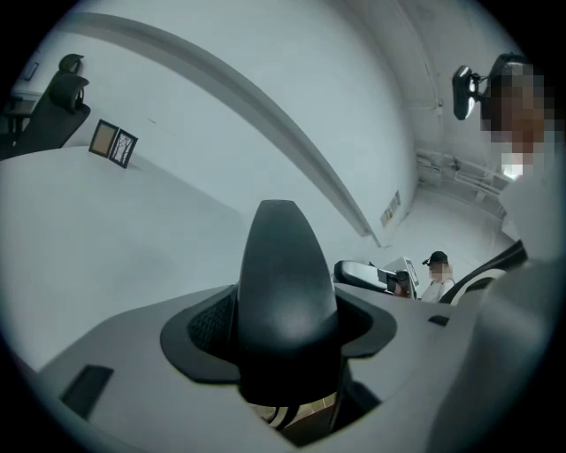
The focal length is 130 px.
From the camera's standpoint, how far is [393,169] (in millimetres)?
1213

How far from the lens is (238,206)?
92.6 centimetres

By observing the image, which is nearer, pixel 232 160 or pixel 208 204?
pixel 208 204

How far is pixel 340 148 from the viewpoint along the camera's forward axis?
86.1 centimetres

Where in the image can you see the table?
[89, 212]

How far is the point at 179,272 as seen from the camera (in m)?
0.291

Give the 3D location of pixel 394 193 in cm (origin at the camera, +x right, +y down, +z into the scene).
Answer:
(150.3, -39.2, 142.3)

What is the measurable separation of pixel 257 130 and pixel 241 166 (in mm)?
258

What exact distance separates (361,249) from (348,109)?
6.028ft

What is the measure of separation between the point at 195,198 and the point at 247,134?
505 millimetres

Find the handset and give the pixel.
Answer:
(284, 291)

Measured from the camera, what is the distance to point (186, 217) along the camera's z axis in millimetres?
470

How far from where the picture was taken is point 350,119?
779mm

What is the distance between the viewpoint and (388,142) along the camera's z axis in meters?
1.015

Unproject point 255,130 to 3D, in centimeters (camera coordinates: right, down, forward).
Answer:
(-16.4, -58.9, 74.0)

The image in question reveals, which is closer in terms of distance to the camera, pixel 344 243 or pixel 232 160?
pixel 232 160

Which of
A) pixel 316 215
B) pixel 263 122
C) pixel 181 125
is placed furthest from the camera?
pixel 316 215

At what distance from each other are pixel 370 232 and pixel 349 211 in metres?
0.606

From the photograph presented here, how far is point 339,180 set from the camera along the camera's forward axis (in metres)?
1.014
